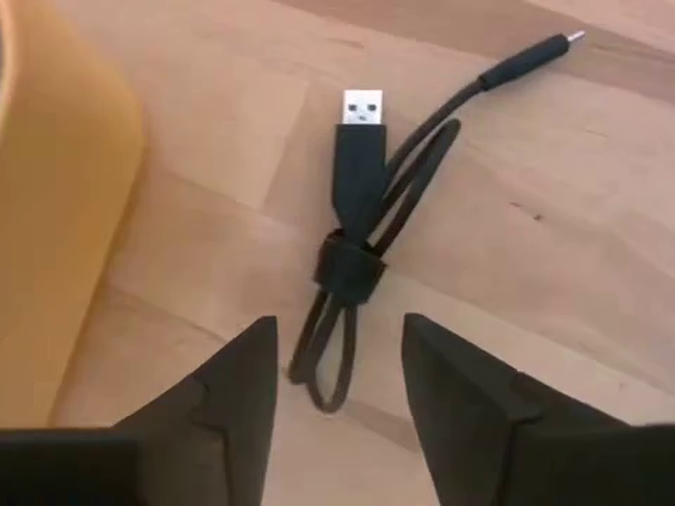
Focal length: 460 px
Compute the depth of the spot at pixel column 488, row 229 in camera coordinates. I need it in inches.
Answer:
5.9in
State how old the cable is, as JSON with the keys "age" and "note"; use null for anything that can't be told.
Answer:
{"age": null, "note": "The photo doesn't show how old the cable is."}
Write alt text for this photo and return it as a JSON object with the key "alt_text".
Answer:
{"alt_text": "A black USB cable, folded and held by a strap, lies on a light wooden surface in front of two dark gripper fingers, with a yellow object at the left edge."}
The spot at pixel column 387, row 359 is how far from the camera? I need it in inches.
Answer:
6.1in
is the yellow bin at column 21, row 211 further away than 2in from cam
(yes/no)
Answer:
yes
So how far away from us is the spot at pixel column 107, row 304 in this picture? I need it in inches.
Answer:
6.4in
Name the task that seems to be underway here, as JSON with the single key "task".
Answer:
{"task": "picking up a bundled cable with the gripper"}
